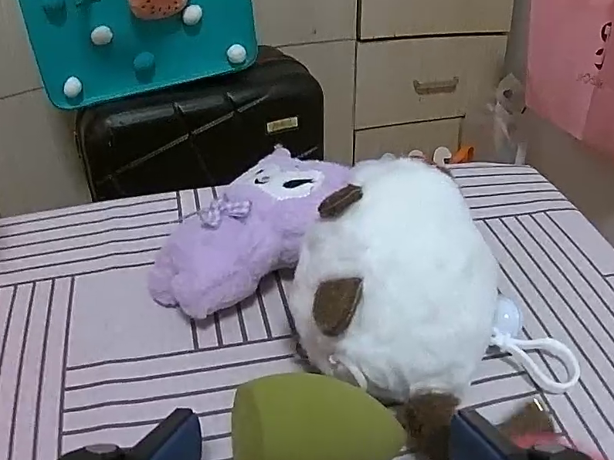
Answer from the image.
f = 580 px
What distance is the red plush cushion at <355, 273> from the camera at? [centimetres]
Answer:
No red plush cushion in view, so I can't say.
At which pixel can you see the white plush, and how far away, in centimetres?
Answer:
<394, 288>, 17.3 centimeters
Give a pixel on a striped table, and its distance along the optical axis in centimetres.
Answer:
<130, 343>, 22.6 centimeters
